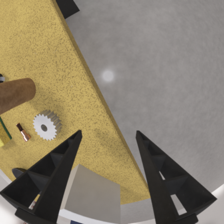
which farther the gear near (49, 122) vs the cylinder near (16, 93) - the gear
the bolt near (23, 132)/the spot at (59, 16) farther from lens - the bolt near (23, 132)
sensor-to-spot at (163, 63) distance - 78.7 cm
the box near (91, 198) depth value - 12.9 cm
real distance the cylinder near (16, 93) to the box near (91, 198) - 17.6 cm
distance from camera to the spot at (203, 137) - 104.4 cm
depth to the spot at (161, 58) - 77.1 cm
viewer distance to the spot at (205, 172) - 135.1 cm
